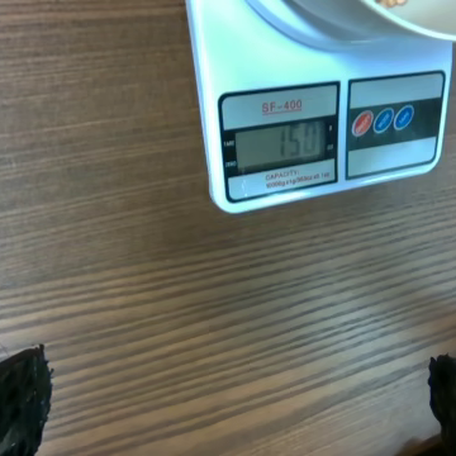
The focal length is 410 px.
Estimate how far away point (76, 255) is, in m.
0.207
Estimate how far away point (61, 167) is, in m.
0.195
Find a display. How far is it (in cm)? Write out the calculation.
Location: (288, 143)
Edges: (278, 126), (283, 162)
Apparent size = sqrt((283 - 278)^2 + (162 - 126)^2) = 36 px
Actual size ≈ 1.9 cm
Depth = focal length * actual size / apparent size = 410 * 1.9 / 36 = 21.6 cm
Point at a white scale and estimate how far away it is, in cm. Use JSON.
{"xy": [323, 95], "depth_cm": 21.3}
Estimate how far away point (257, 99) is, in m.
0.200
